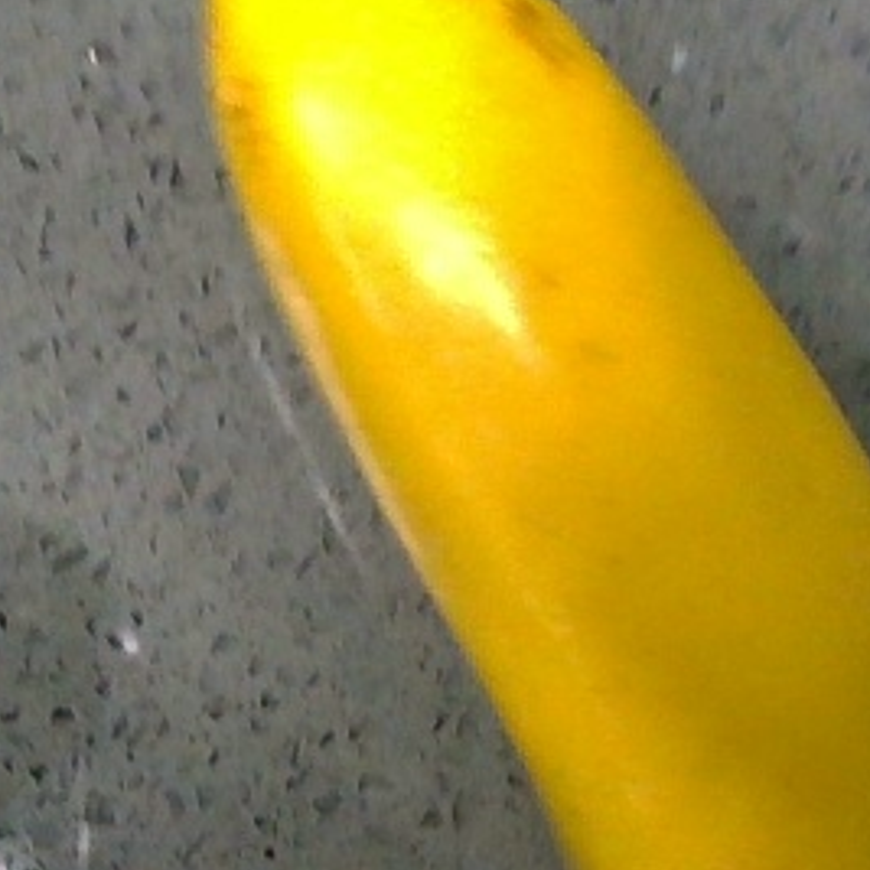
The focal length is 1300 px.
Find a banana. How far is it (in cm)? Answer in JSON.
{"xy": [650, 526], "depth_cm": 8.9}
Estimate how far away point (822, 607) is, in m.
0.090
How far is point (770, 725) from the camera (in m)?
0.087
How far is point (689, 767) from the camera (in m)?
0.088
